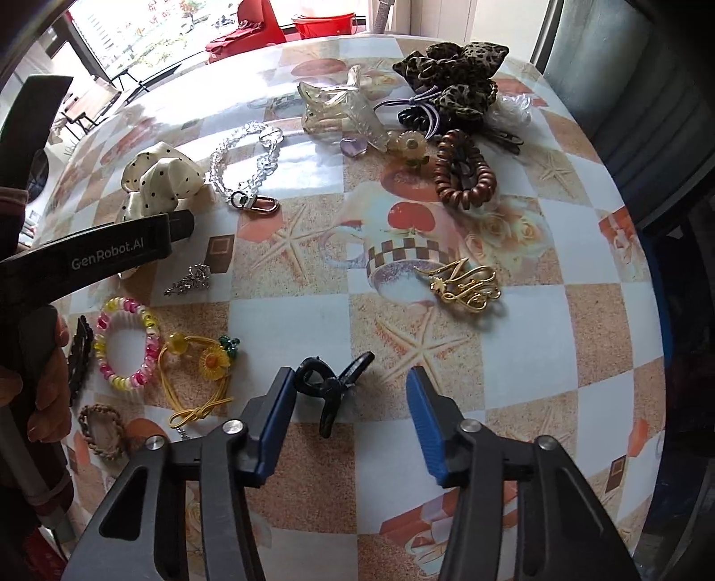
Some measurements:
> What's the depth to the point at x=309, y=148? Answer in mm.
168 millimetres
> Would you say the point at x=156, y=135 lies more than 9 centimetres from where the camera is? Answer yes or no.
yes
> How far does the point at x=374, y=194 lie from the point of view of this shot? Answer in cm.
15.3 centimetres
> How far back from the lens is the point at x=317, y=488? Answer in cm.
11.3 centimetres
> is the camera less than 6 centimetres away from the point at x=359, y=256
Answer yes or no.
no
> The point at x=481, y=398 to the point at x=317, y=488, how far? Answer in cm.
9.2 centimetres
